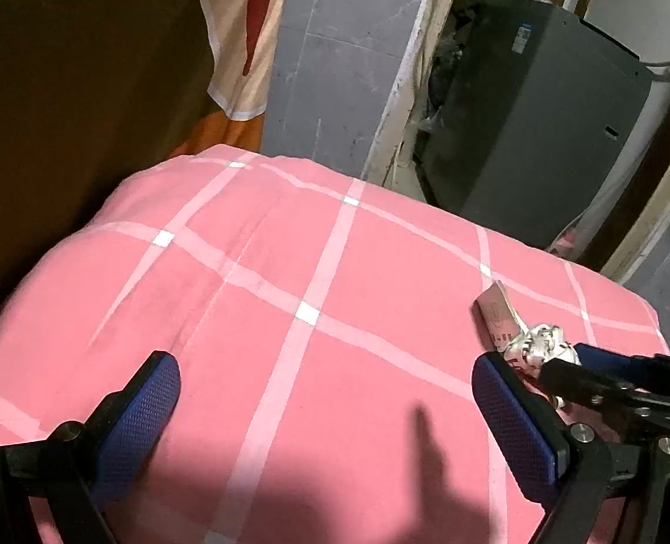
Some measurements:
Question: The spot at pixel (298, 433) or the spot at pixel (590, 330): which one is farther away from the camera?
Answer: the spot at pixel (590, 330)

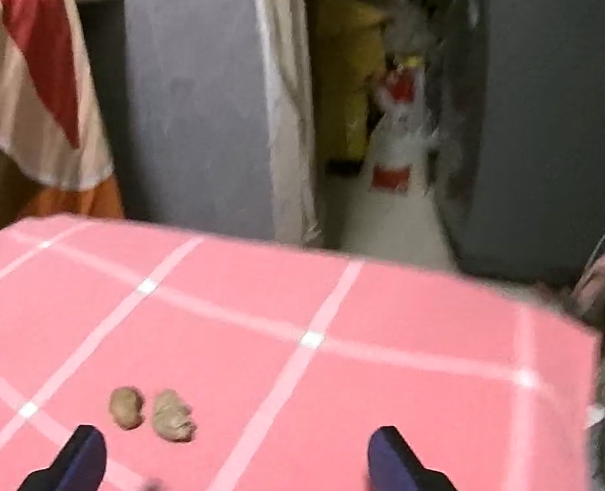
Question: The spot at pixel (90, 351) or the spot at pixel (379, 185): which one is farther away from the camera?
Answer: the spot at pixel (379, 185)

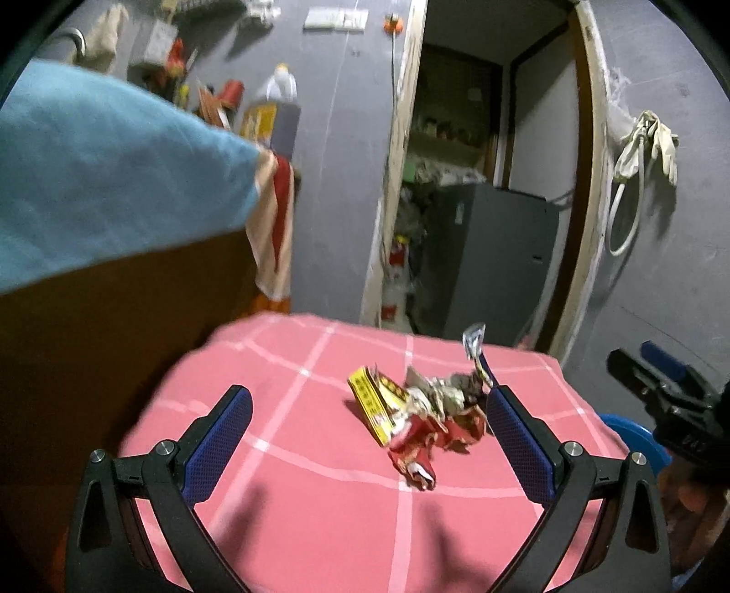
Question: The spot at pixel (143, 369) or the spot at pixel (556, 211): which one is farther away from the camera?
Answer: the spot at pixel (556, 211)

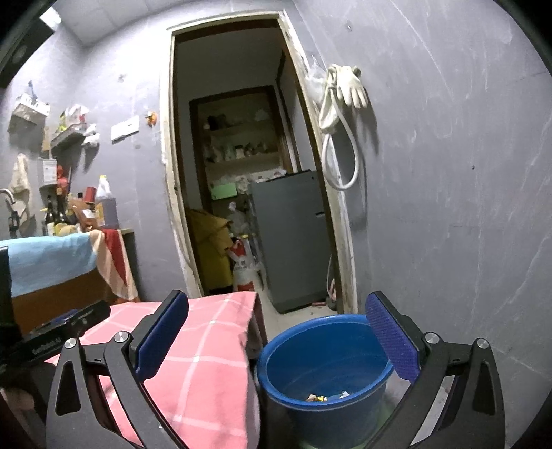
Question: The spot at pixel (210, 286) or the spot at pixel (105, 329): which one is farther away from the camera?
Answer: the spot at pixel (210, 286)

